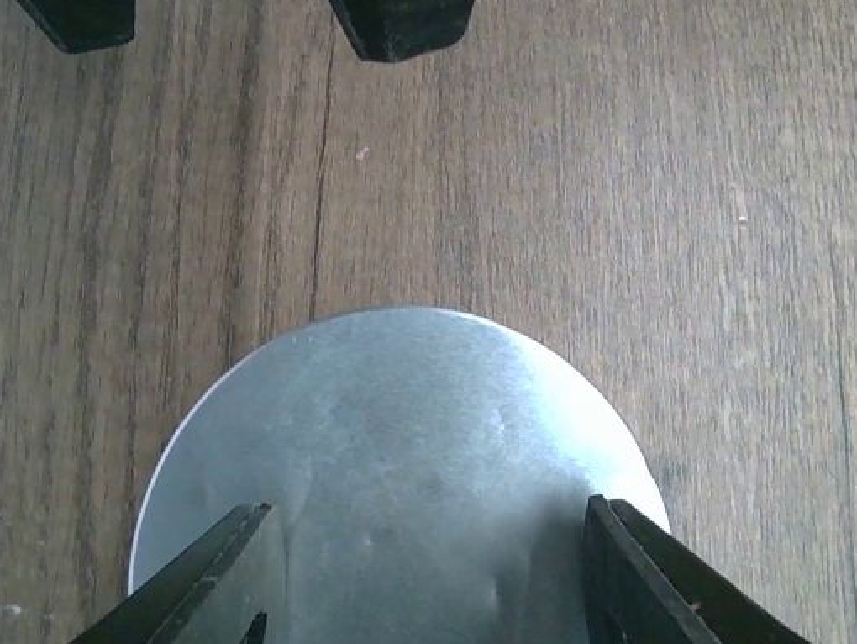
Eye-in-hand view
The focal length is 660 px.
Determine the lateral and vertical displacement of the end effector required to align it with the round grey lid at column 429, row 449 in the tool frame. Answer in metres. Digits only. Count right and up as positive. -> [-0.001, +0.010]
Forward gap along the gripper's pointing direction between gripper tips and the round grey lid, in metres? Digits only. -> 0.009
